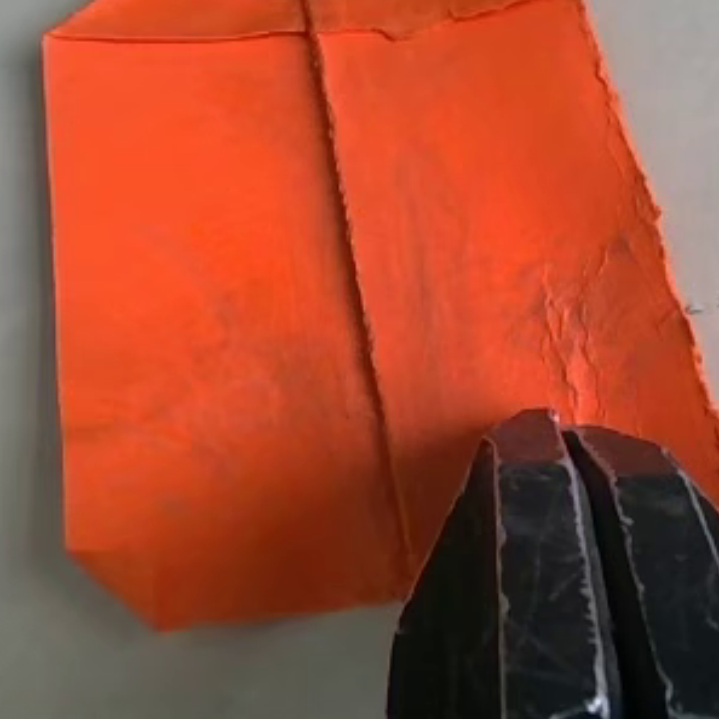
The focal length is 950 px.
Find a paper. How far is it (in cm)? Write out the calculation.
Position in the image: (352, 209)
Endpoints: (56, 296), (618, 115)
Size in pixels = √((618 - 56)² + (296 - 115)²) = 590 px
Actual size ≈ 7.3 cm
Depth = focal length × actual size / size in pixels = 950 × 7.3 / 590 = 11.8 cm
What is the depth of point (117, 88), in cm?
12.3
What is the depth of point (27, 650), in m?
0.097
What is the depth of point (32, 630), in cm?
9.7
